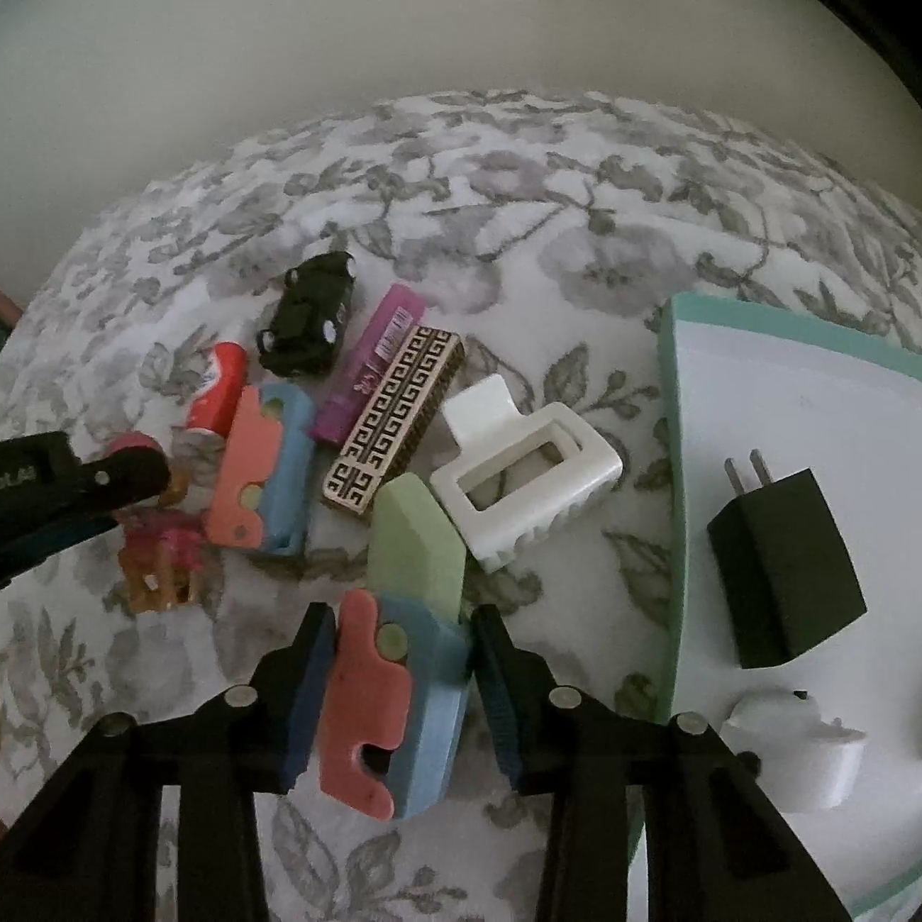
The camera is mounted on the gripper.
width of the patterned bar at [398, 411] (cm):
2.3
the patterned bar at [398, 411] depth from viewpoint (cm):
15.4
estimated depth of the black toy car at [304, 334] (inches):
6.6
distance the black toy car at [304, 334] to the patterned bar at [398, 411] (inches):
2.1
